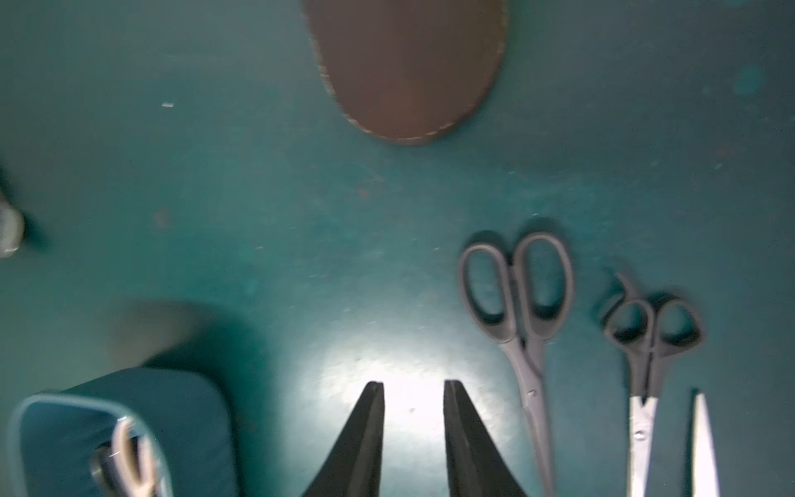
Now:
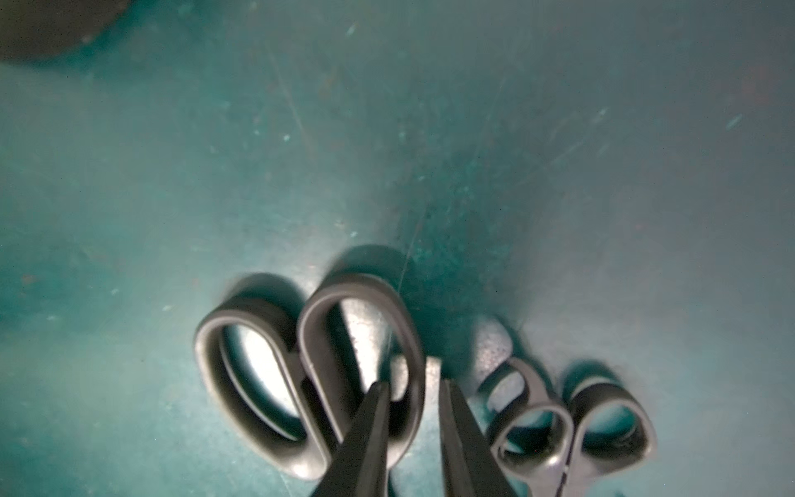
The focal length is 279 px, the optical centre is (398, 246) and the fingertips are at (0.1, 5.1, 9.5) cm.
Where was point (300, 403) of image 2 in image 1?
[507, 297]
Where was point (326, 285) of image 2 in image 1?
[526, 233]
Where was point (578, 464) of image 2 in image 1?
[659, 347]
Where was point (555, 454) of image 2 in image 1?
[645, 338]
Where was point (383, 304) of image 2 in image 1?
[554, 242]
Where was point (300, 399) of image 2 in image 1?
[508, 294]
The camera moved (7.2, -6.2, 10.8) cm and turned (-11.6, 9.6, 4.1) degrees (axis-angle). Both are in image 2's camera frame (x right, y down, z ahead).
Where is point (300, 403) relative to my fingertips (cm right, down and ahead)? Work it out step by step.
Same point in image 1: (507, 297)
Lens distortion: small
Without the rotation = (507, 297) rotated by (11.6, -9.6, -4.1) degrees = (456, 233)
Parallax in y = 233 − 403 = -170 px
Pixels from centre = 233 − 246 = -13 px
Depth = (focal length × move down − pixels from centre × move ahead) ÷ parallax = (279 × (-6.2) − (-13) × 10.8) ÷ (-170) = (-1729.8 − (-140.4)) ÷ (-170) = -1589.4 ÷ (-170) = 9.3 cm
Right of the camera ≈ -3.3 cm
Down from the camera ≈ 4.9 cm
Offset = (right, down, depth) − fingertips = (-3.3, 4.9, 9.3) − (0.1, 5.1, 9.5) = (-3.4, -0.2, -0.2) cm
Would closing now pinch that exact spot? maybe
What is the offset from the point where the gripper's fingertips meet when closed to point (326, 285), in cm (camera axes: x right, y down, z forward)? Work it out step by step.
Same point in image 1: (526, 233)
Lens distortion: small
Without the rotation = (526, 233) rotated by (11.6, -9.6, -4.1) degrees = (473, 170)
Parallax in x = 473 − 326 = 147 px
Pixels from centre = 473 − 398 = 75 px
Depth = (focal length × move right − pixels from centre × move ahead) ÷ parallax = (279 × 7.2 − 75 × 10.8) ÷ 147 = (2008.8 − 810) ÷ 147 = 1198.8 ÷ 147 = 8.2 cm
Right of the camera = (x − centre x) × depth ÷ focal length = (326 − 398) × 8.2 ÷ 279 = -2.1 cm
Down from the camera = (y − centre y) × depth ÷ focal length = (285 − 246) × 8.2 ÷ 279 = 1.1 cm
Offset = (right, down, depth) − fingertips = (-2.1, 1.1, 8.2) − (0.1, 5.1, 9.5) = (-2.2, -4.0, -1.3) cm
Would closing now pinch that exact spot? no
